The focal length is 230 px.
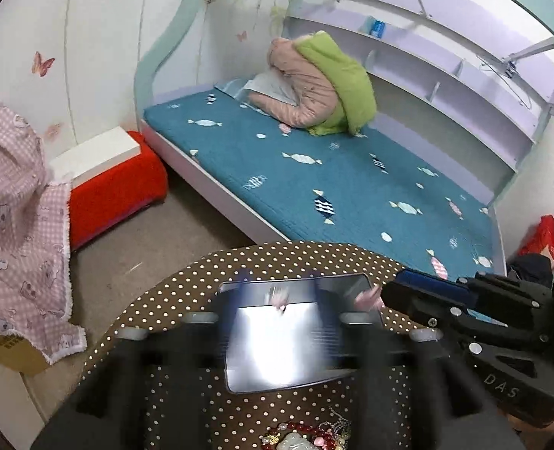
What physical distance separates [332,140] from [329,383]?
1168 mm

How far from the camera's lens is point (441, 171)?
127.5 centimetres

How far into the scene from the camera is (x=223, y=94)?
1.274m

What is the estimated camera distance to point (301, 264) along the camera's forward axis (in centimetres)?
29.4

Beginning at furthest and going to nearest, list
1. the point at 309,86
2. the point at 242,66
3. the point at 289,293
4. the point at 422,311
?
1. the point at 242,66
2. the point at 309,86
3. the point at 289,293
4. the point at 422,311

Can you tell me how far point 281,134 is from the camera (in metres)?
1.083

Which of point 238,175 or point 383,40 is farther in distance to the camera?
point 383,40

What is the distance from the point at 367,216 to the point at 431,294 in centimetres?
75.6

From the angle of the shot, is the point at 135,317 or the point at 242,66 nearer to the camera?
the point at 135,317

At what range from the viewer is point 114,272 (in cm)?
87.0

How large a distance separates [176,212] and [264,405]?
1.161m

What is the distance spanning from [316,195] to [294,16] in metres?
1.471

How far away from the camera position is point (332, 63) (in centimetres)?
97.5

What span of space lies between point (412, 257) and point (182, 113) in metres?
1.248

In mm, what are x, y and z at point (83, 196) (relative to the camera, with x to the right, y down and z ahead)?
(-812, -109, 725)

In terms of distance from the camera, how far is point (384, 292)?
0.131m

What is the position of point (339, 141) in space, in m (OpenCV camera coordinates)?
(0.339, -0.448, 1.172)

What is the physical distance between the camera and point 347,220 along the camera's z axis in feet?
2.563

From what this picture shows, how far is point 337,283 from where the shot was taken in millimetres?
210

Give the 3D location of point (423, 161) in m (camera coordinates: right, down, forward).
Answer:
(0.981, -0.410, 1.295)

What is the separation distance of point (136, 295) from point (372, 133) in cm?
162.2

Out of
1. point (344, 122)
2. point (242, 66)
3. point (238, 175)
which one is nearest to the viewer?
point (238, 175)

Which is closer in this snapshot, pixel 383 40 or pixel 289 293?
pixel 289 293
